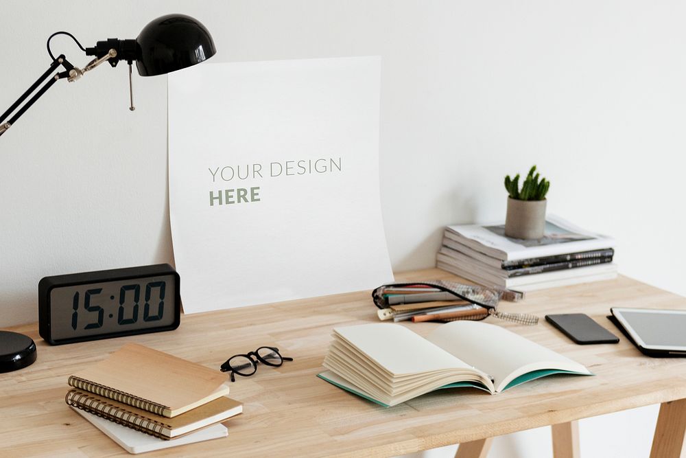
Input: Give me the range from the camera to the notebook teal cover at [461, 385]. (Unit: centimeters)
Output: ~130.1 cm
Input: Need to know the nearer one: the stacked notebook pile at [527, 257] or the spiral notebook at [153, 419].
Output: The spiral notebook
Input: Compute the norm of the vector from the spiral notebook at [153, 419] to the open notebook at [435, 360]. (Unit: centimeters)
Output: ~30.2 cm
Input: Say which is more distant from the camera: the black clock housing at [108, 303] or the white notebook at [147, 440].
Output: The black clock housing
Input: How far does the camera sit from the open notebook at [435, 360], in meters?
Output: ~1.313 m
